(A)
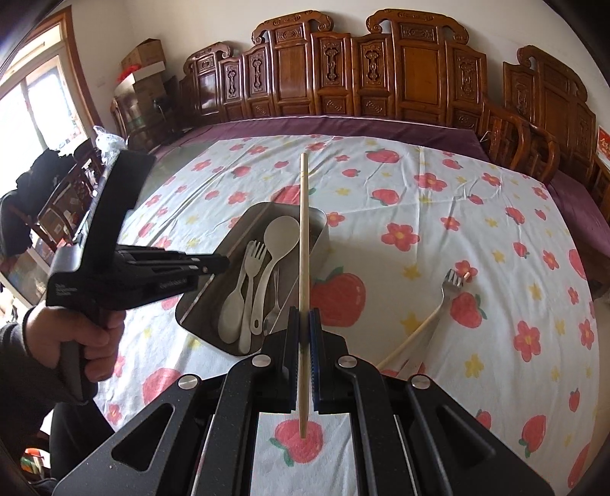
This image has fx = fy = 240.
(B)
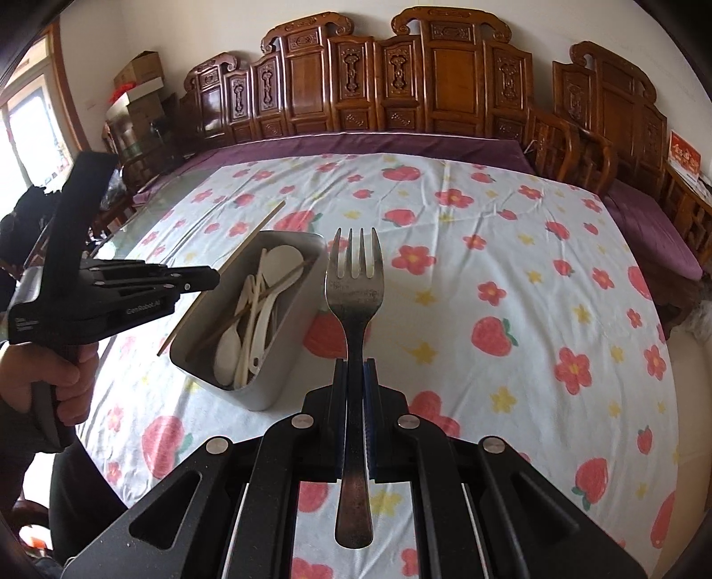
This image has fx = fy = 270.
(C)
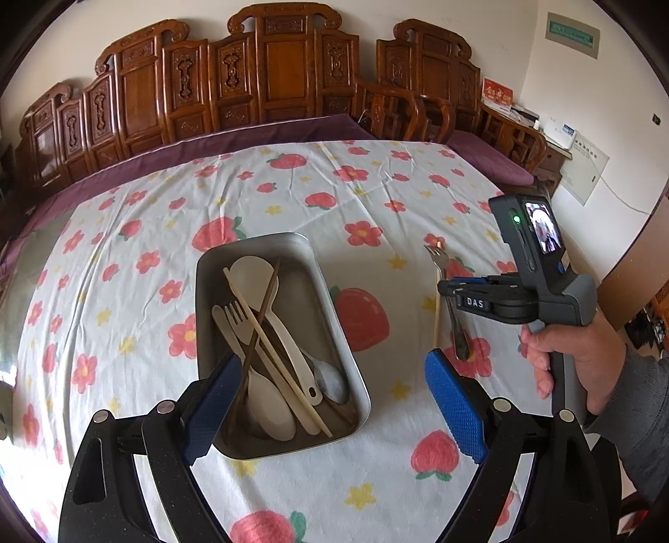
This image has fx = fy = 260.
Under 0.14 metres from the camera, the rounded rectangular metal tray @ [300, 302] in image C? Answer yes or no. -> No.
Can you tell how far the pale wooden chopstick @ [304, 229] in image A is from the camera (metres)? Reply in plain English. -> It's roughly 0.144 metres from the lens.
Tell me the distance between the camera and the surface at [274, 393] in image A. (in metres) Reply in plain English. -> The surface at [274, 393] in image A sits about 0.068 metres away.
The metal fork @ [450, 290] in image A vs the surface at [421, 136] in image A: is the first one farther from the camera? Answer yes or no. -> No.
